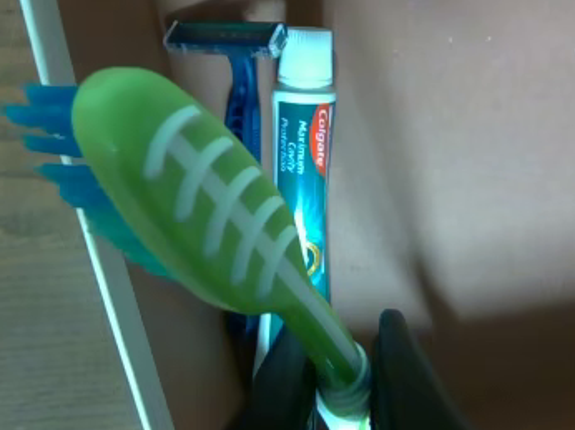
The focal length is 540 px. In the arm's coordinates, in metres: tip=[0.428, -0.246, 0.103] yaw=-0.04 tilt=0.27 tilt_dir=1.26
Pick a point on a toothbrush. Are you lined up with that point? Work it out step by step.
Toothbrush: at (223, 246)
Where the gripper would land: (308, 203)
Error right in the picture ≈ -0.014 m
Error up in the picture ≈ 0.026 m, ignoring height (the point only appears below the landing spot because of the viewpoint)
Picture right, in the arm's axes = (cos(yaw), sin(yaw)) = (cos(-0.04), sin(-0.04)) = (0.999, -0.040)
Picture up, in the arm's axes = (-sin(yaw), cos(yaw)) = (0.040, 0.999)
Move = error right * picture right + error up * picture up = -0.014 * (0.999, -0.040) + 0.026 * (0.040, 0.999) = (-0.013, 0.027) m
New position = tip + move = (0.428, -0.246) + (-0.013, 0.027) = (0.415, -0.219) m
Length of the move = sqrt((-0.013)^2 + 0.027^2) = 0.030 m
Lined up (within 0.02 m)? 0.030 >= 0.02, so no
